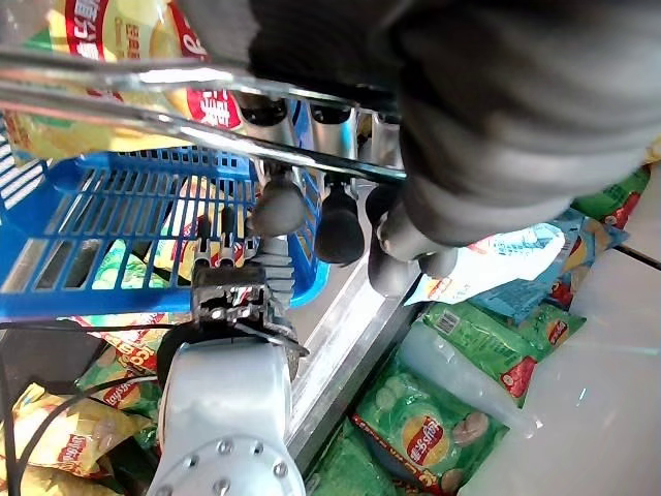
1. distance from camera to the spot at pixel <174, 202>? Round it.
36 cm
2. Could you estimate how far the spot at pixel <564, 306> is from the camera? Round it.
55 cm
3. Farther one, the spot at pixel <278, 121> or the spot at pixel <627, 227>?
the spot at pixel <627, 227>
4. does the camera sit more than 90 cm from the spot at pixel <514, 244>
no
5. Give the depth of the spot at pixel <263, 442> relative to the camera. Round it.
15 cm
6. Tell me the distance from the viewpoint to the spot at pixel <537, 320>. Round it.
54 cm
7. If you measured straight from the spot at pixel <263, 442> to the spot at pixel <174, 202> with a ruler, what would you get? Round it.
31 cm
